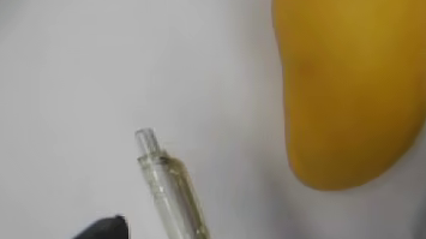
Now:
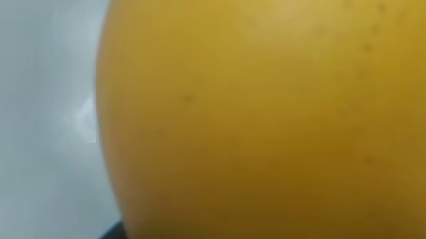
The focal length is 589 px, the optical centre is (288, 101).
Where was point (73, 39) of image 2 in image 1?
out of view
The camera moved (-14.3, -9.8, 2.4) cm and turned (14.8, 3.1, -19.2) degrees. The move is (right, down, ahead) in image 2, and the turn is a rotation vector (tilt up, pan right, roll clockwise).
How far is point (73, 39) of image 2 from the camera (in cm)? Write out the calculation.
In image 1: out of view, so can't triangulate
Depth by eye ≈ 24.4 cm
